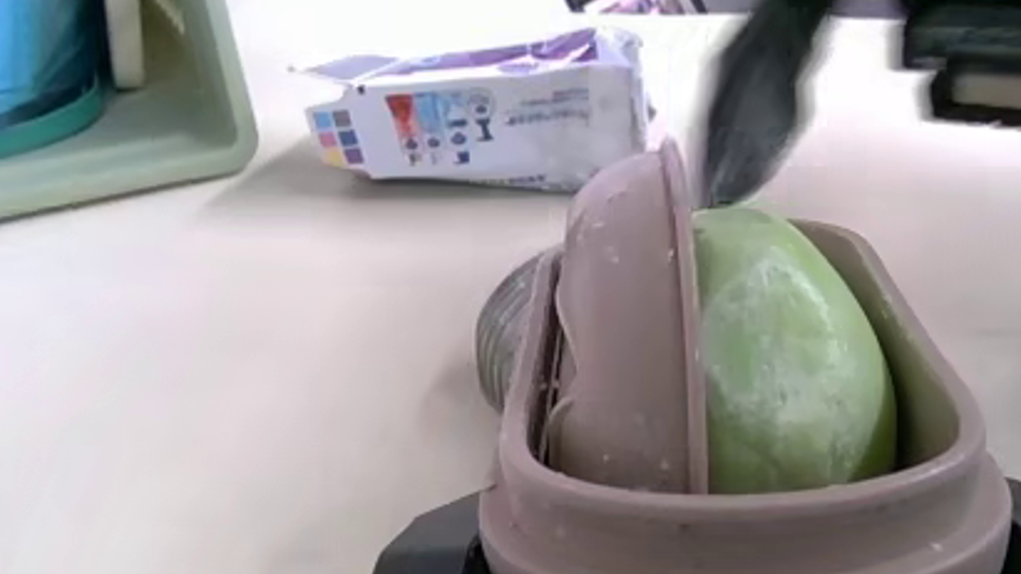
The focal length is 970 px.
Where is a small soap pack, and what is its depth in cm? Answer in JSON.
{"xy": [542, 113], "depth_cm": 34.0}
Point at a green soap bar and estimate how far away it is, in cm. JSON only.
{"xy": [803, 416], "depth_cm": 7.1}
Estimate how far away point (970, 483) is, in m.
0.068
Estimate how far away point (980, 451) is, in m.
0.068
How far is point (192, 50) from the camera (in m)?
0.412
